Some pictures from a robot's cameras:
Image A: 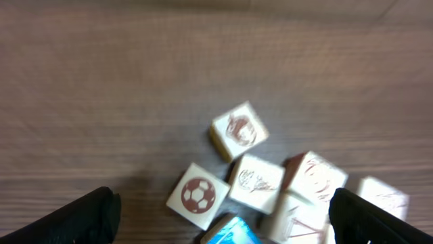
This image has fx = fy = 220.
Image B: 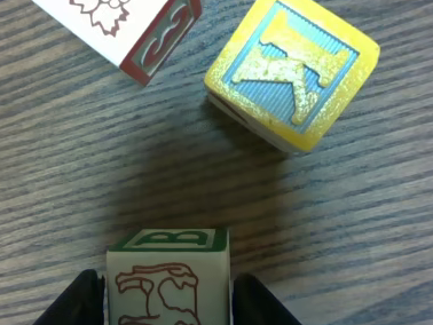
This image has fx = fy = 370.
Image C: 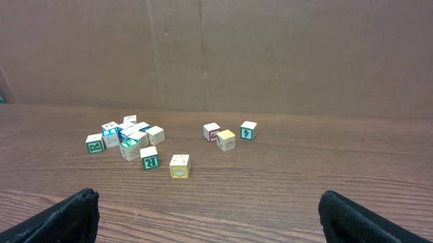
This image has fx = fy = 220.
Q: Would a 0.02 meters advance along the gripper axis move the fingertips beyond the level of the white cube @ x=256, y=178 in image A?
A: No
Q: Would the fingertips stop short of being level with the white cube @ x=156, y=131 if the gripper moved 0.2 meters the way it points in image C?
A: Yes
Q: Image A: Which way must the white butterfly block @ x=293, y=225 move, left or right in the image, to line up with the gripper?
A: Left
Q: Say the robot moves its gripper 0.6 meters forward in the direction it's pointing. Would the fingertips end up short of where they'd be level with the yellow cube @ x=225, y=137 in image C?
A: No
